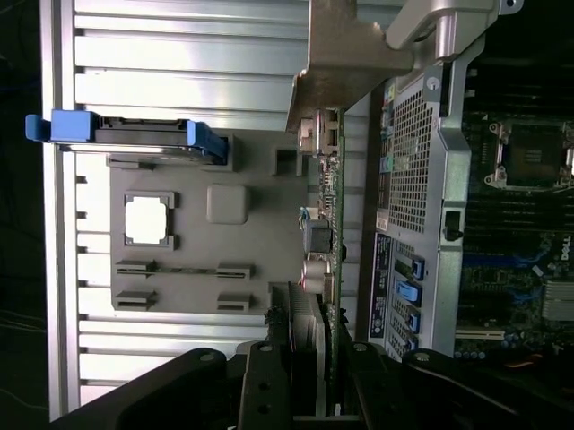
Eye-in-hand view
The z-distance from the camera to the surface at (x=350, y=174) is 0.395 meters.
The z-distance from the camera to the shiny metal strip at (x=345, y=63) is 0.080 meters.
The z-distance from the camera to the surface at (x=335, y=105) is 0.110 meters.
